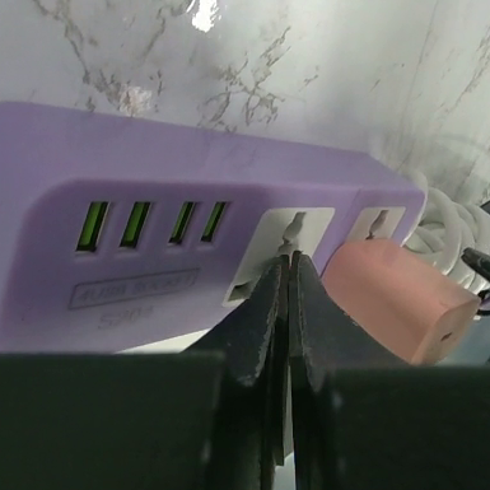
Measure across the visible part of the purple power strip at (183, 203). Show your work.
Physical size: about 5.5 cm
Opposite edges: (164, 338), (194, 129)
Size in the image = sqrt((194 - 164)^2 + (338 - 129)^2) = 211 px
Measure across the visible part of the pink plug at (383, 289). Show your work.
Physical size: about 5.4 cm
Opposite edges: (333, 255), (458, 340)
Size in the image = sqrt((458 - 333)^2 + (340 - 255)^2) = 151 px
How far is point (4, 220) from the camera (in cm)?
8.6
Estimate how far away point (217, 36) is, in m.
0.129
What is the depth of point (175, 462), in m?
0.031
